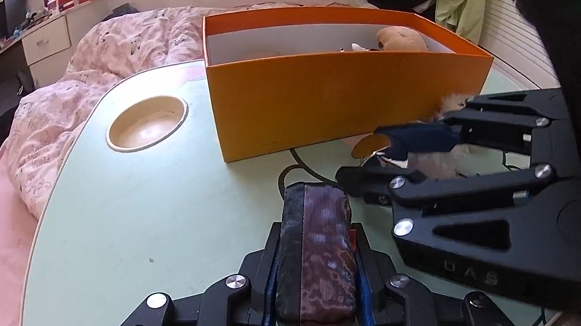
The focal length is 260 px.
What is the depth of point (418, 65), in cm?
15.4
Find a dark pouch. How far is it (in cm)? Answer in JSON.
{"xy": [315, 290], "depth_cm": 7.8}
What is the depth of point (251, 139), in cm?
15.1
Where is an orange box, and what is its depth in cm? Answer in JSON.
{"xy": [284, 87], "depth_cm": 13.4}
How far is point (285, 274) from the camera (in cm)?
8.3
